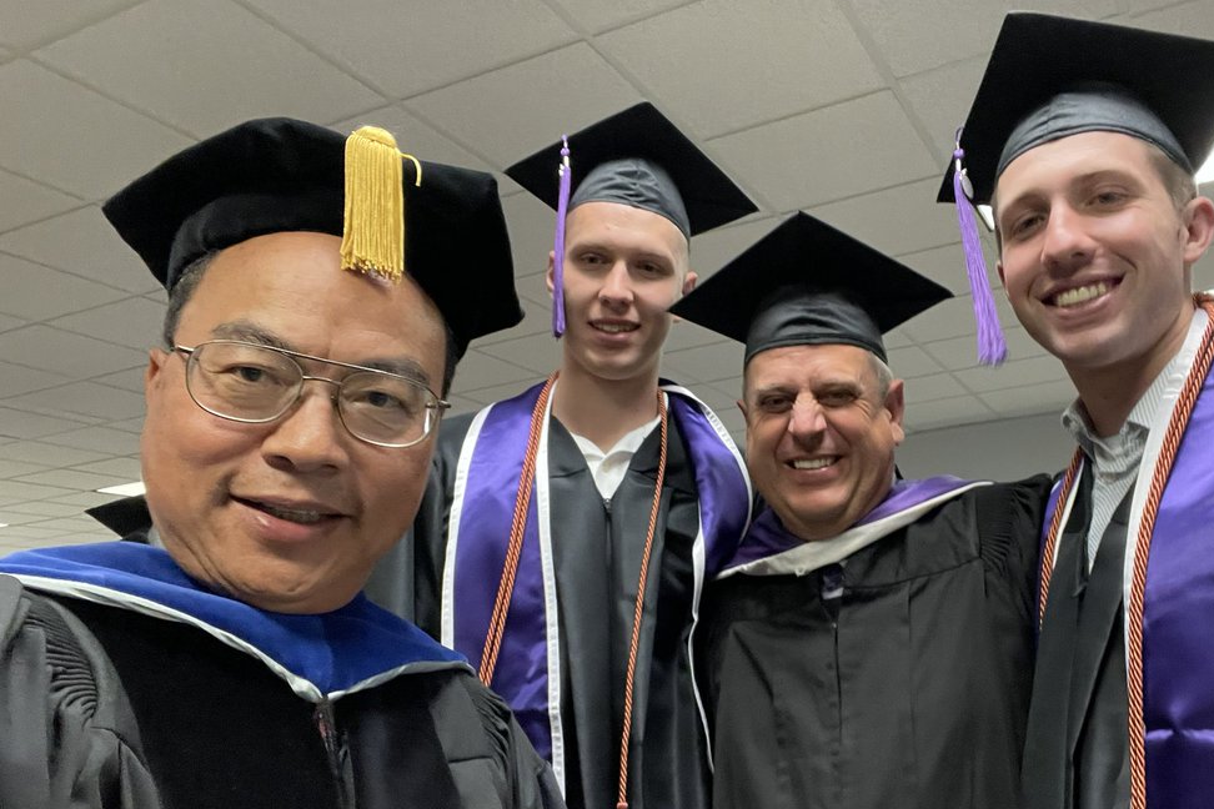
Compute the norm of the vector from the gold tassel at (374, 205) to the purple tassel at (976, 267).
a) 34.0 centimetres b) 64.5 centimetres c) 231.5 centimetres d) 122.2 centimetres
b) 64.5 centimetres
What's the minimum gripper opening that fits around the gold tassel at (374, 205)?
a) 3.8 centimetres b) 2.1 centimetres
a) 3.8 centimetres
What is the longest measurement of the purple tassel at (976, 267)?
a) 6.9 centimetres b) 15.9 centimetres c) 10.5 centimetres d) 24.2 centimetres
d) 24.2 centimetres
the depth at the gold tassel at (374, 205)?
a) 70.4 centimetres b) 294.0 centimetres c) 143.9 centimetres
a) 70.4 centimetres
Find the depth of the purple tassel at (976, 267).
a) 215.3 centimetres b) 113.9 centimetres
b) 113.9 centimetres
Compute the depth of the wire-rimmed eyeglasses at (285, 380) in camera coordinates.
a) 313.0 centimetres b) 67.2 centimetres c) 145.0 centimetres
b) 67.2 centimetres
